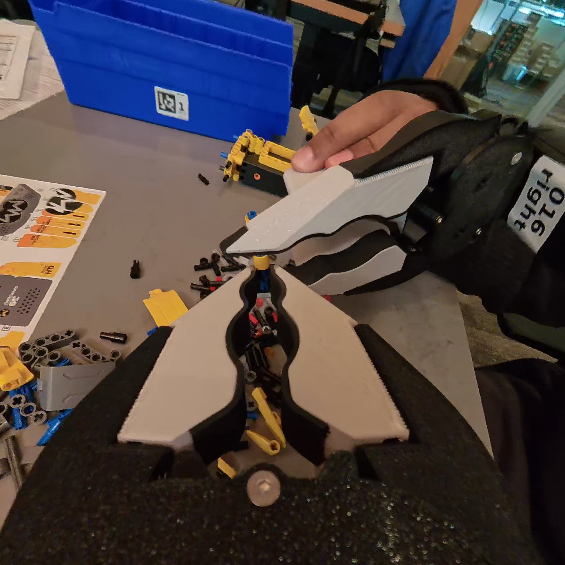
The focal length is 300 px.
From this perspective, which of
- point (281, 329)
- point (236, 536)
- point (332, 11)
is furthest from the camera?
point (332, 11)

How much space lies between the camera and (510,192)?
0.574 ft

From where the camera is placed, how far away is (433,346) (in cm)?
27.0

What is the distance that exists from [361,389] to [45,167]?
37.3 cm

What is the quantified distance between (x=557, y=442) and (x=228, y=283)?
1.219ft

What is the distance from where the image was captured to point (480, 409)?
23.8 cm

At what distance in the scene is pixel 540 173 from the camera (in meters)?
0.160

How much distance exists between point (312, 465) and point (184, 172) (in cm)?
32.5

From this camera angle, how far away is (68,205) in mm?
271

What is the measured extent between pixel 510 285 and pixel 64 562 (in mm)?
411

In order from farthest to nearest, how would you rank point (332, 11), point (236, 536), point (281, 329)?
point (332, 11) > point (281, 329) > point (236, 536)

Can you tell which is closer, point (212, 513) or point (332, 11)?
point (212, 513)

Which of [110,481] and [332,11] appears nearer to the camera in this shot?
[110,481]

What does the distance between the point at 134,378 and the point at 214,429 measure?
0.085 ft

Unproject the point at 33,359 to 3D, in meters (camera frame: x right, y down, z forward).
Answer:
(-0.155, 0.049, 0.173)

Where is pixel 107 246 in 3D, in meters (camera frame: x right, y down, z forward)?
(-0.153, -0.029, 0.252)

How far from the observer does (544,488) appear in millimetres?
287

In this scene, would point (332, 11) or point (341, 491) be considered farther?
point (332, 11)

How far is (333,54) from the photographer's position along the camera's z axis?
5.435 ft

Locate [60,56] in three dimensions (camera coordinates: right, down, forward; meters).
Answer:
(-0.256, -0.256, 0.342)

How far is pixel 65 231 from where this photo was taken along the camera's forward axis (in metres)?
0.252

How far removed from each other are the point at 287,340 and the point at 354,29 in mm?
1655

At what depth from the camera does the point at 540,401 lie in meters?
0.361
